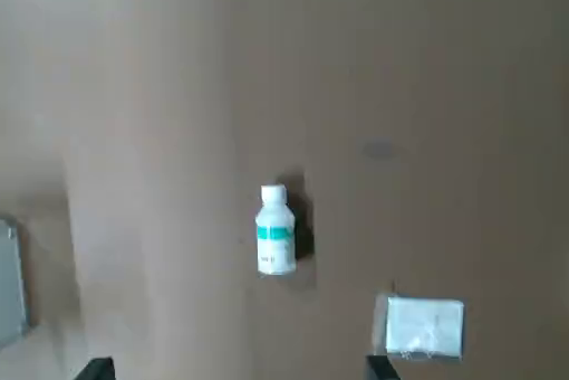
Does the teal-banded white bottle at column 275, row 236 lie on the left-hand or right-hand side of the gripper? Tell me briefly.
My answer: right.
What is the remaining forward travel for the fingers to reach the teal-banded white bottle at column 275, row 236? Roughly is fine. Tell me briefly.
It's 333mm.
